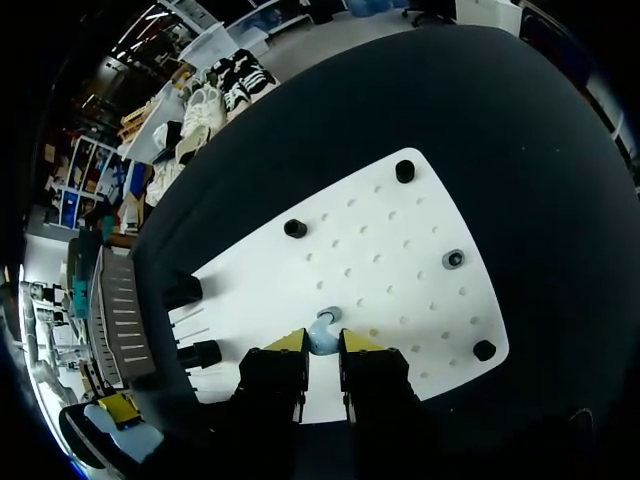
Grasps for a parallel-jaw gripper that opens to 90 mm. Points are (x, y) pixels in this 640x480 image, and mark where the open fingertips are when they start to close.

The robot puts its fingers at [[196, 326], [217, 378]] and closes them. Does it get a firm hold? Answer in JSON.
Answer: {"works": true}

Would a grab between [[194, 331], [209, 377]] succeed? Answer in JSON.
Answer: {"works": true}

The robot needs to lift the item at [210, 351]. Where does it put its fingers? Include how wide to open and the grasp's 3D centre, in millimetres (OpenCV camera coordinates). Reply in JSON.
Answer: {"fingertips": [[199, 331], [214, 374]], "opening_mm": 43, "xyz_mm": [-109, 95, 157]}

